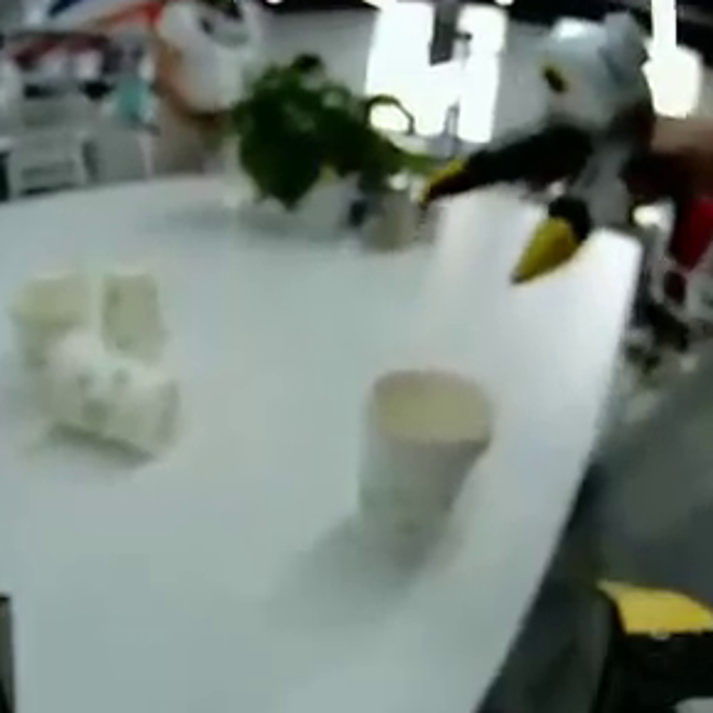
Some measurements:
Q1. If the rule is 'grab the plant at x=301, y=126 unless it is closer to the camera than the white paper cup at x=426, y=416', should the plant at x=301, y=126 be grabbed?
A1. yes

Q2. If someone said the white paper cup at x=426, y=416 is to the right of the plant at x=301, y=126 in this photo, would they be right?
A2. yes

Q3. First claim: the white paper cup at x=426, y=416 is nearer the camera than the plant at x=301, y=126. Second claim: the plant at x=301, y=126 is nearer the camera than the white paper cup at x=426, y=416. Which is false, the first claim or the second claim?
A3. the second claim

